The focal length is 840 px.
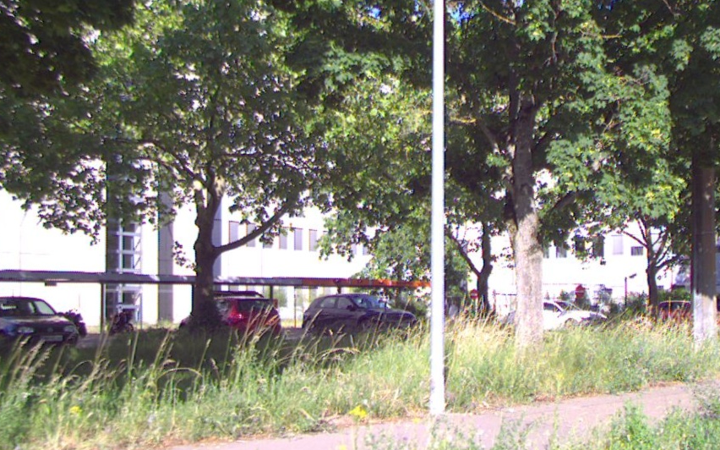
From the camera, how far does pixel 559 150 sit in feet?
38.1

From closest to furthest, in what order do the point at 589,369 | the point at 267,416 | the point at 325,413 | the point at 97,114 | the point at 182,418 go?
the point at 182,418, the point at 267,416, the point at 325,413, the point at 589,369, the point at 97,114

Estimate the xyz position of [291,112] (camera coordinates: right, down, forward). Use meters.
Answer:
(-1.60, -2.48, 19.68)

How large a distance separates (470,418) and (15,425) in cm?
455

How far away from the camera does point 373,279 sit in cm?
4184

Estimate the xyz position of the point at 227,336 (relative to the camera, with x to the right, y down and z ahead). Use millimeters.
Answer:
(-3417, 2756, 21490)

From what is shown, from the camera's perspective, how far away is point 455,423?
8594mm

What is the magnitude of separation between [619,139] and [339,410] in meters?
5.46

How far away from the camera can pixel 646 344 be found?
13147 mm

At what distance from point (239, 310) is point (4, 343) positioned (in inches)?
284

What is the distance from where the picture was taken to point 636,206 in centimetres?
1125

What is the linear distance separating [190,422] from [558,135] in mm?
6693

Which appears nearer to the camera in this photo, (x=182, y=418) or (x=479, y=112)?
(x=182, y=418)

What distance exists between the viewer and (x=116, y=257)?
181 feet

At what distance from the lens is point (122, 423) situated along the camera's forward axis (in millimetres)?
7621

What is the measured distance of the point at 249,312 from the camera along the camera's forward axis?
23.9 m

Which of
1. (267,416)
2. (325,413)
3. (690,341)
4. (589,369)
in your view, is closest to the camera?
(267,416)

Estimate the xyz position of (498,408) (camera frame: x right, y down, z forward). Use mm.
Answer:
(1621, 2080, 9706)

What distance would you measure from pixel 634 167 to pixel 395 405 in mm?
6129

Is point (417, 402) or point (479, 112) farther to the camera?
point (479, 112)

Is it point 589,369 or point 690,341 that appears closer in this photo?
point 589,369

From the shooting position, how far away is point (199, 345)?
19.8m

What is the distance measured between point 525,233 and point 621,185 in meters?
2.51
